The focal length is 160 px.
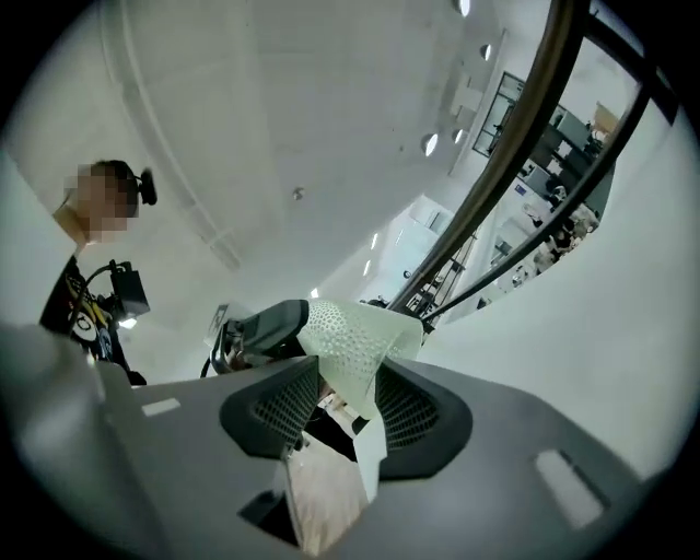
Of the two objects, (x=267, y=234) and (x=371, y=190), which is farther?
(x=371, y=190)

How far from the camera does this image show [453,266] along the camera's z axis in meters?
3.514

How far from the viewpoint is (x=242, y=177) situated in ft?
6.174

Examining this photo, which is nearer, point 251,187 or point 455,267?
point 251,187

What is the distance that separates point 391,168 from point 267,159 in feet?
10.028

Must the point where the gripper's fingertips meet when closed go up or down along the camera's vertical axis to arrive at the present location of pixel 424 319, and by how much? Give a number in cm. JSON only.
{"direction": "down", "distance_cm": 22.2}

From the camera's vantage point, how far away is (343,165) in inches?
113.89

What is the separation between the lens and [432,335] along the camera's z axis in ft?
2.280

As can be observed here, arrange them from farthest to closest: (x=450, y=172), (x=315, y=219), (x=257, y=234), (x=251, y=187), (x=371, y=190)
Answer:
(x=450, y=172), (x=371, y=190), (x=315, y=219), (x=257, y=234), (x=251, y=187)

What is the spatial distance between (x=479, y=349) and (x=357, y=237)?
2.953 m

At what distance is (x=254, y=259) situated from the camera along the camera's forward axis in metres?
2.593

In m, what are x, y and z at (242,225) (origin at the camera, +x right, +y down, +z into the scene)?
(-1.679, -0.806, 2.263)

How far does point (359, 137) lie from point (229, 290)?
3.815 metres

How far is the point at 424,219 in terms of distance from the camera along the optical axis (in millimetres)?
4888

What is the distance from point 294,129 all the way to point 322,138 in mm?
526

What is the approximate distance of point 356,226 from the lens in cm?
317.0

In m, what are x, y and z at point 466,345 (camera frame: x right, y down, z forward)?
(0.340, 0.198, 0.402)

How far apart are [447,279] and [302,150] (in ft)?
12.500

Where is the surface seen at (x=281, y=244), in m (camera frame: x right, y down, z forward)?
(-1.177, -0.569, 2.716)

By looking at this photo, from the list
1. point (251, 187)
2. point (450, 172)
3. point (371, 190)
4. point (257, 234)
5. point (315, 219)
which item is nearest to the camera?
point (251, 187)

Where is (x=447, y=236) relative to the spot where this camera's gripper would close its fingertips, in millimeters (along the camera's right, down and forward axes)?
(346, -192, 405)

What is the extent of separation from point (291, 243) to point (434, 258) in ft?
8.474

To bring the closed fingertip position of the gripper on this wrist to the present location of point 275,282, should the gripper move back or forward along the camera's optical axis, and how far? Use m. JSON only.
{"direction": "forward", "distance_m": 2.434}

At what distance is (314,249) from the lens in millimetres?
2819

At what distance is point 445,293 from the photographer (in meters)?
3.097

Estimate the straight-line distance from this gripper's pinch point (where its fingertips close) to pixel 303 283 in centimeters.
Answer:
261.9
